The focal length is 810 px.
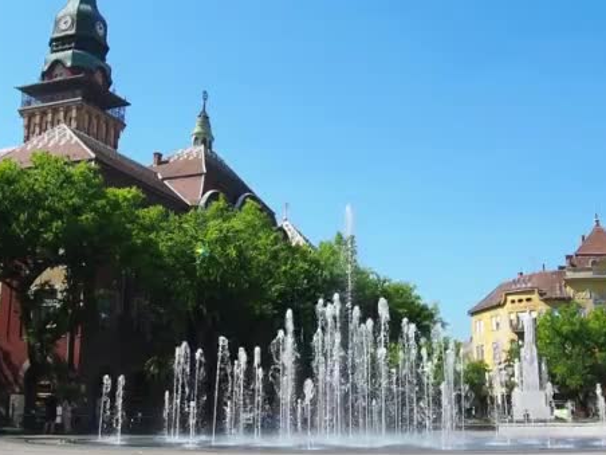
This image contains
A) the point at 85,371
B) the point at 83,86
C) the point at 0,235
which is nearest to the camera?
the point at 0,235

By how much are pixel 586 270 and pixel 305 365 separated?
99.8ft

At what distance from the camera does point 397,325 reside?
49.2 metres

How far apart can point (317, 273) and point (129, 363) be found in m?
10.9

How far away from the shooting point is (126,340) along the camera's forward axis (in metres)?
39.7

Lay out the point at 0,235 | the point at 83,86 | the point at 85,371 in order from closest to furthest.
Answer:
the point at 0,235 < the point at 85,371 < the point at 83,86

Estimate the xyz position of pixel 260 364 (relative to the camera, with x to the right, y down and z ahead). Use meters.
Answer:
(-2.19, 7.09, 41.71)

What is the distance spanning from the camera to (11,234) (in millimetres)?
30156

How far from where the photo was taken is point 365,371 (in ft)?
118

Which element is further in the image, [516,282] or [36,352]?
[516,282]

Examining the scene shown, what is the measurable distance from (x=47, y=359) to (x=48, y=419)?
2.48 m

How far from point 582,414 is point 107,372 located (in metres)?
30.1

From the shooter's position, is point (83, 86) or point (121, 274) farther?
point (83, 86)

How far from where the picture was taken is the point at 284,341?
40120 mm

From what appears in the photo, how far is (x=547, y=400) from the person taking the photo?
3509cm

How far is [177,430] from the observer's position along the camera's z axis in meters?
33.3

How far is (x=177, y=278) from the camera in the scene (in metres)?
35.3

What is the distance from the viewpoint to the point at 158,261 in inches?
1346

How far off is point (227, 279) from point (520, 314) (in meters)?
40.4

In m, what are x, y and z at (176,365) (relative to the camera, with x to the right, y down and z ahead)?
(-5.89, 6.42, 37.40)

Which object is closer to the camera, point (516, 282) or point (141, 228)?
point (141, 228)

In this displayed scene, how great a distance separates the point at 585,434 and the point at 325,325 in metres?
14.9

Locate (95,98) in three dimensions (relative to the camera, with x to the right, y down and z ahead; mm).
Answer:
(-18863, -11718, 73322)
